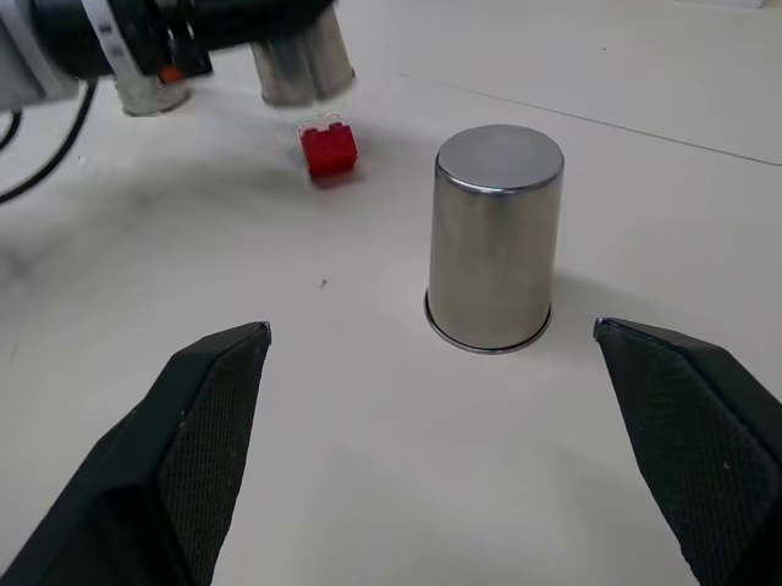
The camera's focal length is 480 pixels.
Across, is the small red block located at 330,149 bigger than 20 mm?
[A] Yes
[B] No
[A]
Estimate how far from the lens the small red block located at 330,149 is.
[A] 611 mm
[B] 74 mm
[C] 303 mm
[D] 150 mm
[C]
